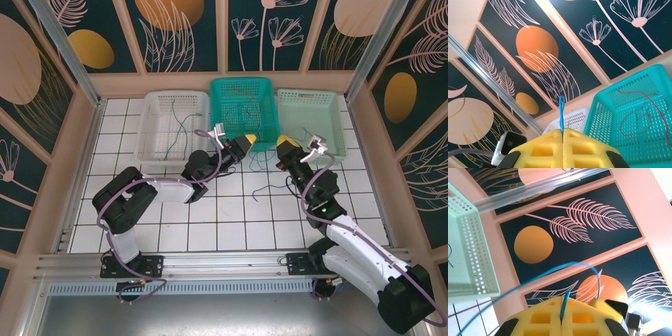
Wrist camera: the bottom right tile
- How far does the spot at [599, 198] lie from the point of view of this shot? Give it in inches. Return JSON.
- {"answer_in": 26.9}
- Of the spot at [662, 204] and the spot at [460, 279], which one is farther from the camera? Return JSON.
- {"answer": "spot at [662, 204]"}
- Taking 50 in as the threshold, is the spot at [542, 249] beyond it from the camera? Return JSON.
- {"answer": false}
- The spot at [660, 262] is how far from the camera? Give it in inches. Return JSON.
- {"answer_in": 25.1}
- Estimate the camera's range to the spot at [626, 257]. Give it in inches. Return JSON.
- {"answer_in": 25.1}
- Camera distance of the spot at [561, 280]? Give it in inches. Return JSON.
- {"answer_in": 24.2}
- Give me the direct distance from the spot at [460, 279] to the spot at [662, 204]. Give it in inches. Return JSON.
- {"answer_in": 36.0}
